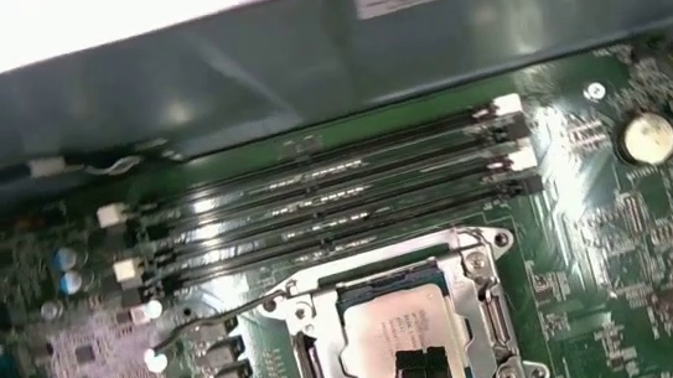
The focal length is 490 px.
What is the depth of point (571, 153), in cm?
19.5
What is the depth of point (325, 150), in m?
0.191
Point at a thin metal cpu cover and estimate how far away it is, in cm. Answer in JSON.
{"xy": [348, 321], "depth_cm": 18.5}
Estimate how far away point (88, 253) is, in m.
0.189
